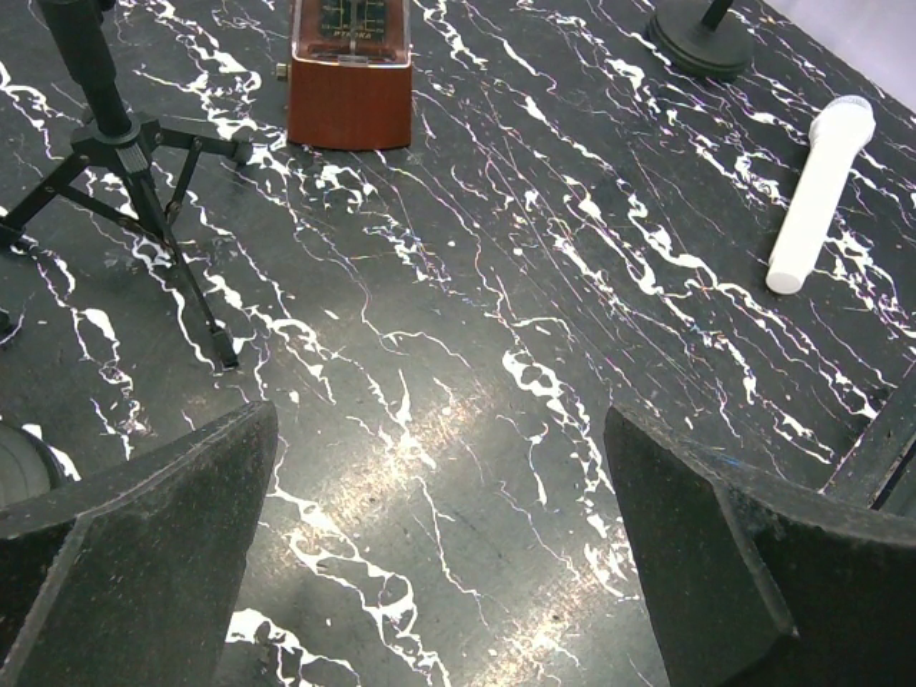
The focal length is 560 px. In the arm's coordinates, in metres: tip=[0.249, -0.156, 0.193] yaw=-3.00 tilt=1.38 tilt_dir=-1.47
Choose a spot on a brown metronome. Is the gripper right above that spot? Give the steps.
Brown metronome: pixel (348, 72)
Where the gripper would land: (379, 536)
Offset right in the picture ≈ -0.044 m
Offset up in the picture ≈ 0.283 m
Picture right, in the arm's axes = (cos(yaw), sin(yaw)) = (cos(-3.00), sin(-3.00)) = (-0.990, -0.141)
Picture up, in the arm's axes = (-sin(yaw), cos(yaw)) = (0.141, -0.990)
Move = offset right × picture right + offset up × picture up = -0.044 × (-0.990, -0.141) + 0.283 × (0.141, -0.990) = (0.083, -0.274) m
Target = tip + move = (0.249, -0.156) + (0.083, -0.274) = (0.332, -0.430) m
Length of the move = √(0.083² + (-0.274)²) = 0.286 m
Lined up (within 0.02 m)? 0.286 ≥ 0.02, so no
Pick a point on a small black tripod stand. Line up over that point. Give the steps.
Small black tripod stand: pixel (119, 139)
Where the gripper would land: (379, 536)
Offset right in the picture ≈ -0.145 m
Offset up in the picture ≈ 0.161 m
Picture right, in the arm's axes = (cos(yaw), sin(yaw)) = (cos(-3.00), sin(-3.00)) = (-0.990, -0.141)
Picture up, in the arm's axes = (-sin(yaw), cos(yaw)) = (0.141, -0.990)
Move = offset right × picture right + offset up × picture up = -0.145 × (-0.990, -0.141) + 0.161 × (0.141, -0.990) = (0.166, -0.139) m
Target = tip + move = (0.249, -0.156) + (0.166, -0.139) = (0.415, -0.295) m
Length of the move = √(0.166² + (-0.139)²) = 0.217 m
Lined up before moving (within 0.02 m)? 0.217 ≥ 0.02, so no
